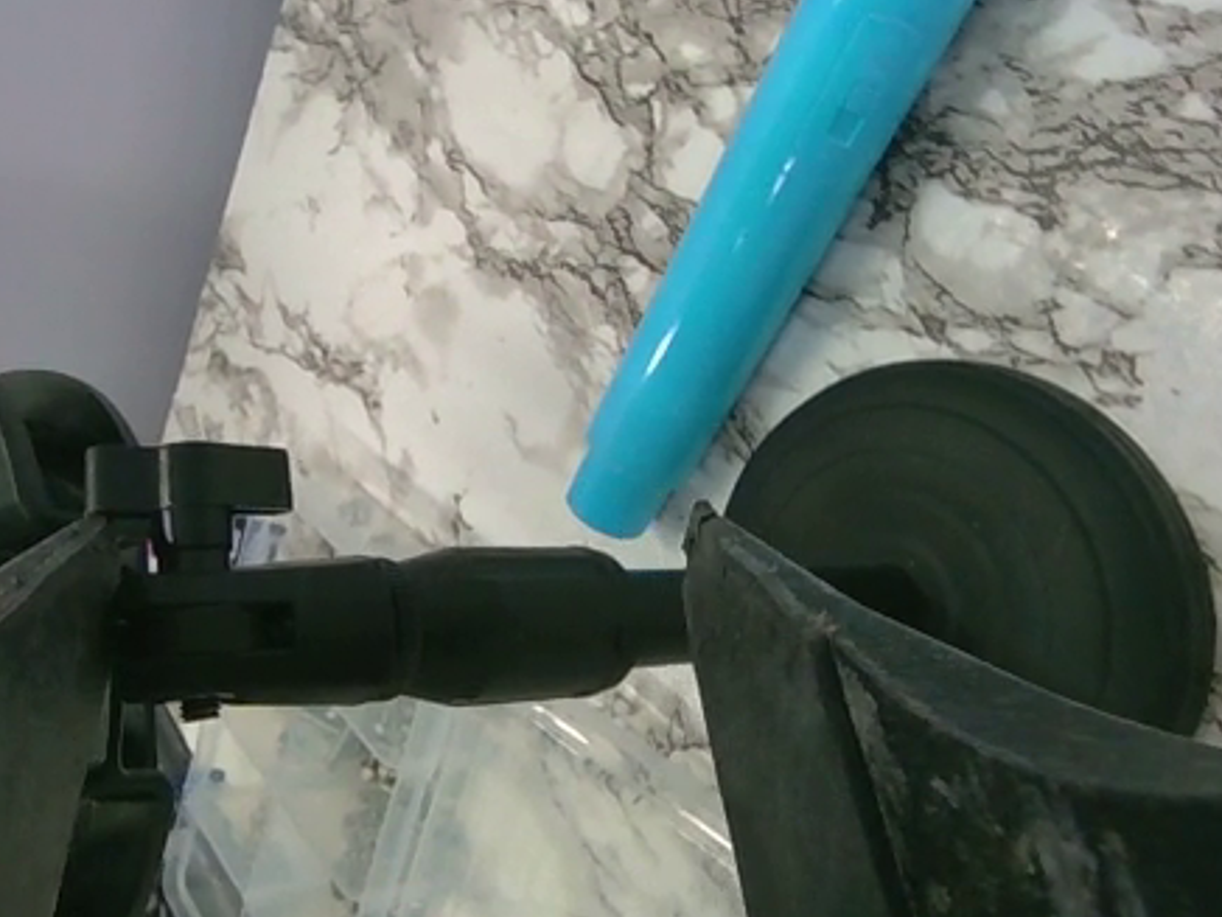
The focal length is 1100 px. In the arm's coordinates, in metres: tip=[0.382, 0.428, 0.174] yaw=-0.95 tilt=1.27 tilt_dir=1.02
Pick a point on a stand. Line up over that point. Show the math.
Stand: at (472, 623)
Where the gripper would land: (939, 566)
Offset right in the image ~ -0.005 m
Offset up in the image ~ -0.010 m
Image right, in the arm's axes = (cos(yaw), sin(yaw)) = (cos(-0.95), sin(-0.95)) = (0.582, -0.813)
Image up, in the arm's axes = (-sin(yaw), cos(yaw)) = (0.813, 0.582)
Move = offset right * image right + offset up * image up = -0.005 * (0.582, -0.813) + (-0.010) * (0.813, 0.582) = (-0.011, -0.002) m
Target = tip + move = (0.382, 0.428) + (-0.011, -0.002) = (0.371, 0.426) m
Distance to move = sqrt((-0.011)**2 + (-0.002)**2) = 0.011 m
Already lined up (within 0.02 m)? 0.011 < 0.02, so yes
